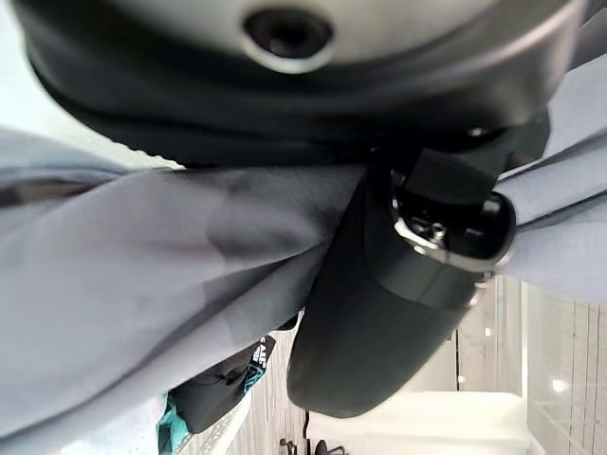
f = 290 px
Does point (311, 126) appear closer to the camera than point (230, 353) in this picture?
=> yes
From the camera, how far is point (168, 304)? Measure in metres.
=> 0.102 metres
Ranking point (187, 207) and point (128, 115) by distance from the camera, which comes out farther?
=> point (187, 207)
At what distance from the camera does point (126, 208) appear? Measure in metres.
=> 0.095 metres
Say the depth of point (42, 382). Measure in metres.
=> 0.109 metres
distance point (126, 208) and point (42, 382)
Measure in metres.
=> 0.079 metres
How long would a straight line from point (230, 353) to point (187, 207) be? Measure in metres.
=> 0.050 metres
